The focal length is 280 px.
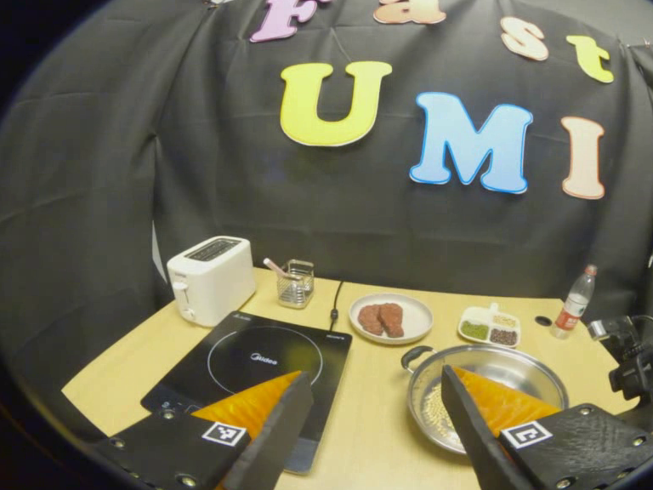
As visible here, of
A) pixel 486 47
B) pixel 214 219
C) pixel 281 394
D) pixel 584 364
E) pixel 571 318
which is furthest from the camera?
pixel 214 219

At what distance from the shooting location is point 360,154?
764mm

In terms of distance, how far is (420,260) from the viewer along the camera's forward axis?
2.695 ft

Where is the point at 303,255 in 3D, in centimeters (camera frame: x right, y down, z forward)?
(-7.7, 4.1, 91.8)

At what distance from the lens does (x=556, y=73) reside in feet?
1.548

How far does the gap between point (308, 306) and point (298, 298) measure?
0.043m

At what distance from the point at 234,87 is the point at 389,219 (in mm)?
772

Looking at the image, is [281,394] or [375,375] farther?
[375,375]

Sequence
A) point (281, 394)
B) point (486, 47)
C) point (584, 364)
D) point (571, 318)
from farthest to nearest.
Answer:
point (486, 47), point (571, 318), point (584, 364), point (281, 394)

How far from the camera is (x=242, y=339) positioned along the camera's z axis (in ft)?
1.665

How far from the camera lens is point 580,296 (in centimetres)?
44.3

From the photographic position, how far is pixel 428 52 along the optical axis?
59.2 centimetres

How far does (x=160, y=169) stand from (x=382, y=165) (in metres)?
0.909

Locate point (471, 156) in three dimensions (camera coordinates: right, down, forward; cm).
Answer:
(41.4, -29.8, 67.4)

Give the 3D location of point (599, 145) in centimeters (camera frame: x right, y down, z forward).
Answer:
(90.3, -39.7, 50.5)

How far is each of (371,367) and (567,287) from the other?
0.816 meters

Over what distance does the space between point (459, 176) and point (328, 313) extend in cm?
58.1

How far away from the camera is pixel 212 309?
23.27 inches

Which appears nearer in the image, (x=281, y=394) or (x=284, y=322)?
(x=281, y=394)

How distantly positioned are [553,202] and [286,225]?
35.32 inches

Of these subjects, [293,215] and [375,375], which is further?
[293,215]

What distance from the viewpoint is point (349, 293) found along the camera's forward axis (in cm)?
80.0

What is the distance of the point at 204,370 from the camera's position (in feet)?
1.332
